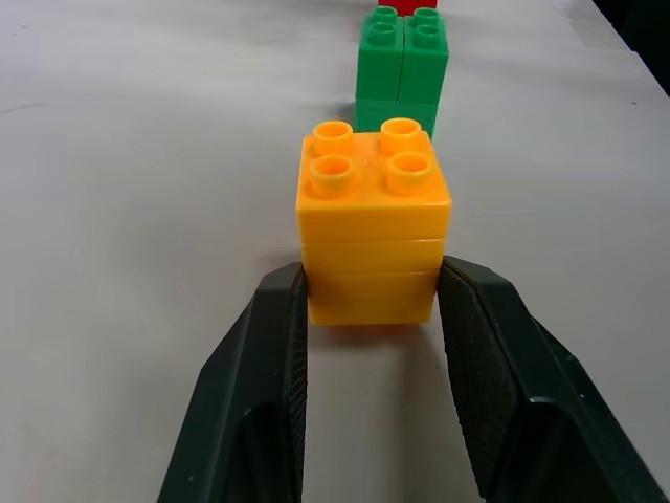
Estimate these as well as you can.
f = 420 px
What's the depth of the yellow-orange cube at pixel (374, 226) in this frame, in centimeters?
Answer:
About 8.9 centimeters
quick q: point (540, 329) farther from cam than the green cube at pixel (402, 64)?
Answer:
No
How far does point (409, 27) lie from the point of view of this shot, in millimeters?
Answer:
About 155 millimeters
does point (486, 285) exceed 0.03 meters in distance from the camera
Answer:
Yes
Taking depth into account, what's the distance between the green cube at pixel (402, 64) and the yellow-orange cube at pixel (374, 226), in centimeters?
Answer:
About 8.6 centimeters
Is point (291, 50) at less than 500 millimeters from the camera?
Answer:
Yes
